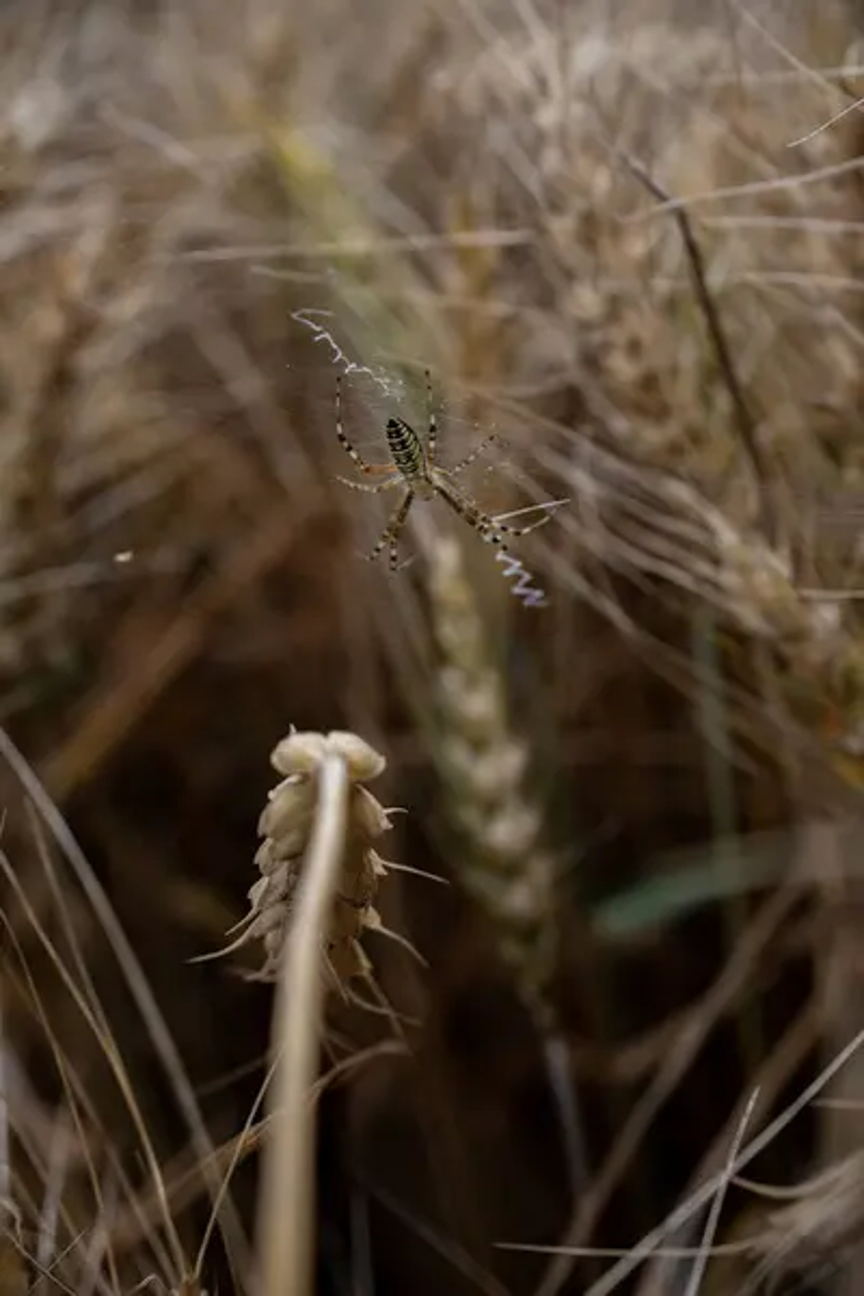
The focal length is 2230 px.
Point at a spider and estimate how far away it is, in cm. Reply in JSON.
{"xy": [422, 480], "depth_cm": 33.7}
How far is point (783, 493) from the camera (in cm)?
34.8
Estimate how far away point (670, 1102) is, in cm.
41.1
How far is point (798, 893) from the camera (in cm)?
41.4
